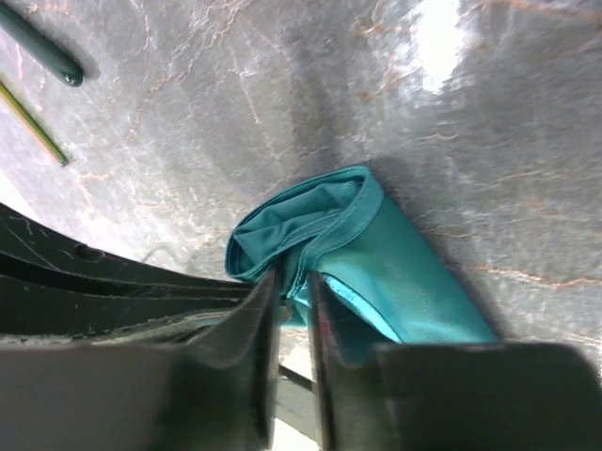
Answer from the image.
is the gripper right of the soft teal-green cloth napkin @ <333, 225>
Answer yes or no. no
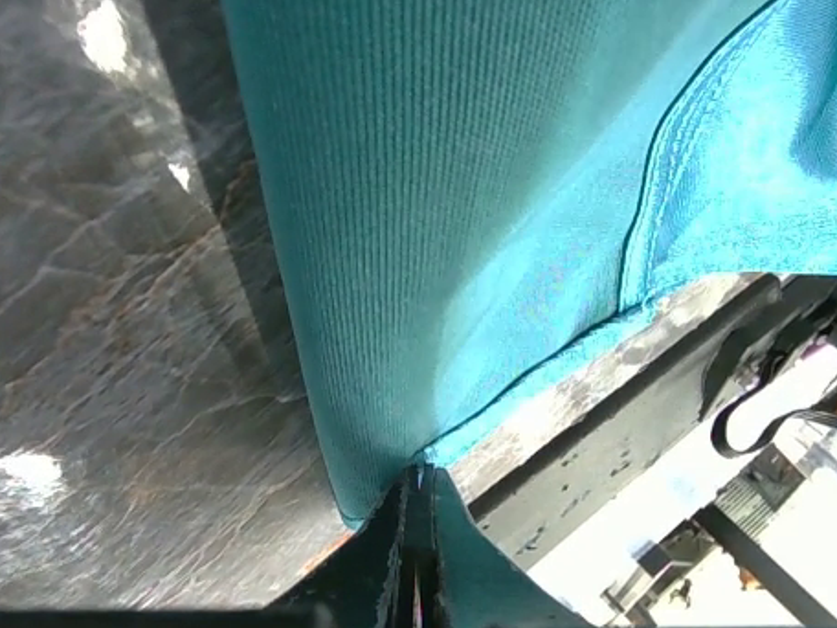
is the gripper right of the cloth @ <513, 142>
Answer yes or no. no
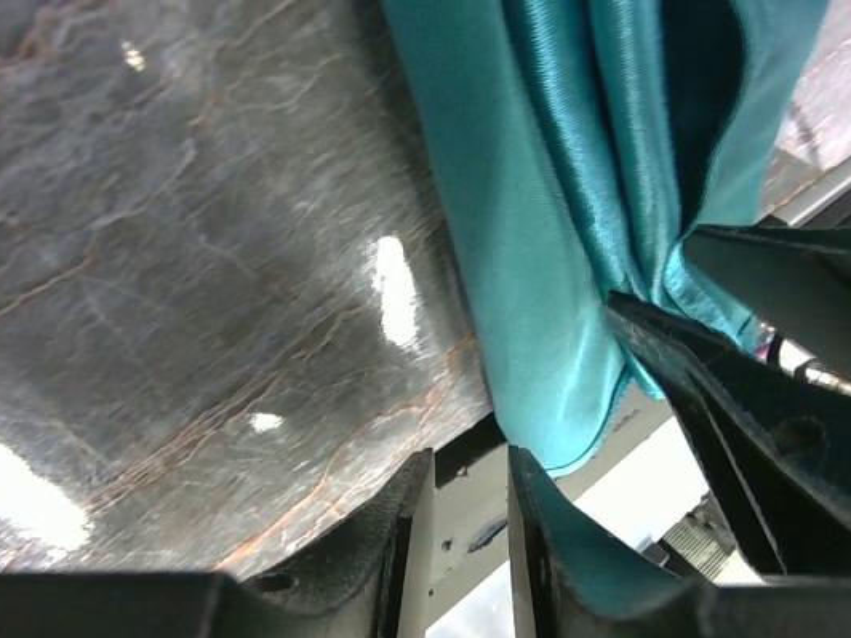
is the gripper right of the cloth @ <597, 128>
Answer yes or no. no
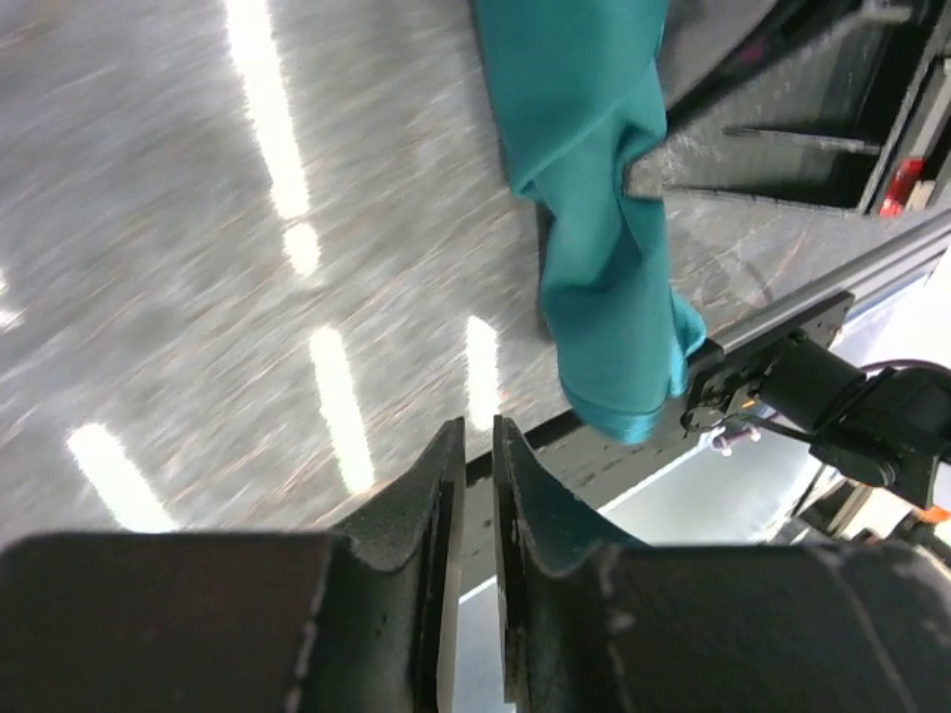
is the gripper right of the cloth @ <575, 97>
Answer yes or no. no
